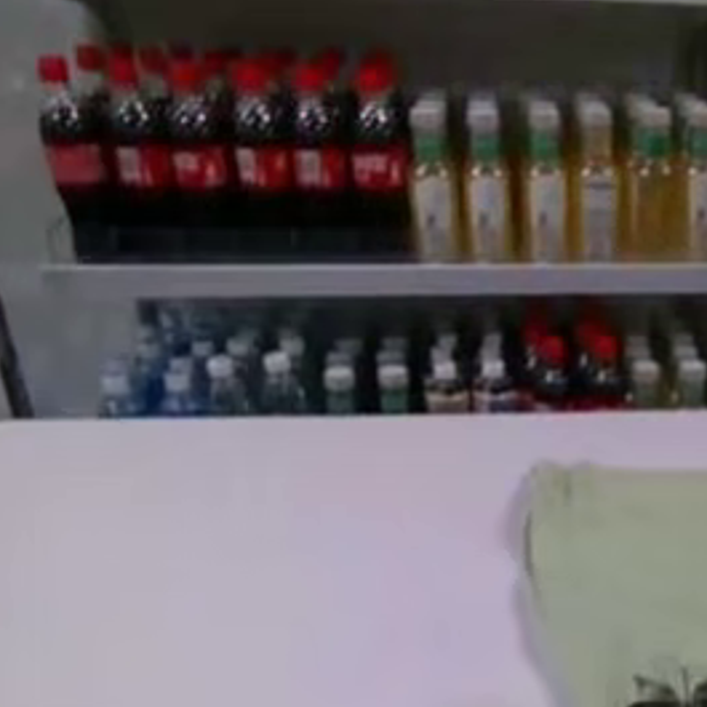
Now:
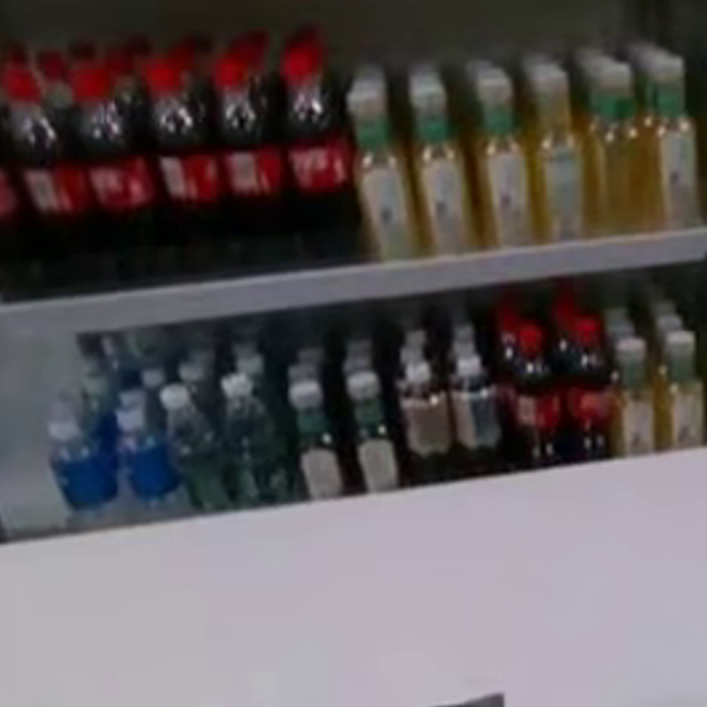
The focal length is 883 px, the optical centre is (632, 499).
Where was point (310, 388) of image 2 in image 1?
[344, 373]
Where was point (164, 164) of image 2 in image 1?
[239, 153]
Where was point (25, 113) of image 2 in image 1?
[123, 97]
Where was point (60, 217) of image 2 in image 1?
[140, 190]
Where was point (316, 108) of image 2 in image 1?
[381, 118]
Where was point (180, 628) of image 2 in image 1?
[200, 486]
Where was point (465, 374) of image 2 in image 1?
[488, 376]
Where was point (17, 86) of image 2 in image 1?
[120, 74]
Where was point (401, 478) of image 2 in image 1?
hidden
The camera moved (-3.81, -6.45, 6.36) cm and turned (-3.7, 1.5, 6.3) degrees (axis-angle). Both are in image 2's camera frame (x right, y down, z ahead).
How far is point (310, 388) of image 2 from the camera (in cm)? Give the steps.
Same point in image 1: (344, 373)
Lens distortion: small
Corrected for the turn = (344, 373) rotated by (3.7, -1.5, -6.3) degrees = (300, 347)
Shift in y = 347 − 388 = -41 px
Pixels from centre = 347 − 499 = -152 px
Depth = (focal length × move down − pixels from centre × move ahead) / shift = (883 × (-6.45) − (-152) × 6.36) / (-41) = (-5695.35 − (-966.72)) / (-41) = -4728.63 / (-41) = 115.3 cm
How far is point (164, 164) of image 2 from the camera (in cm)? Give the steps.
Same point in image 1: (239, 153)
Lens distortion: small
Corrected for the turn = (239, 153) rotated by (3.7, -1.5, -6.3) degrees = (160, 130)
Shift in y = 130 − 164 = -34 px
Pixels from centre = 130 − 499 = -369 px
Depth = (focal length × move down − pixels from centre × move ahead) / shift = (883 × (-6.45) − (-369) × 6.36) / (-34) = (-5695.35 − (-2346.84)) / (-34) = -3348.51 / (-34) = 98.5 cm
